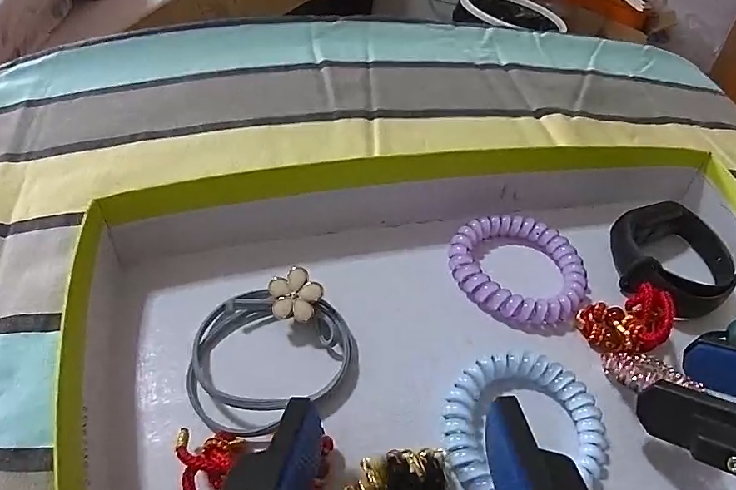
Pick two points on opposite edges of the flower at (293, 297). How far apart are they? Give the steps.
True span ≈ 1.7 cm
Edge pixels: (271, 310), (319, 283)
Apparent span = √((319 - 271)² + (310 - 283)²) = 55 px
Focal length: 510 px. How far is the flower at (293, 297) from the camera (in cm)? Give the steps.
Depth = focal length × true span / apparent span = 510 × 1.7 / 55 = 15.8 cm
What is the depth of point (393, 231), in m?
0.194
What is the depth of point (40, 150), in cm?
20.0
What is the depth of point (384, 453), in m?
0.142
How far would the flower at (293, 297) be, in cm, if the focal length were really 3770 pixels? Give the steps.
Depth = focal length × true span / apparent span = 3770 × 1.7 / 55 = 116.5 cm
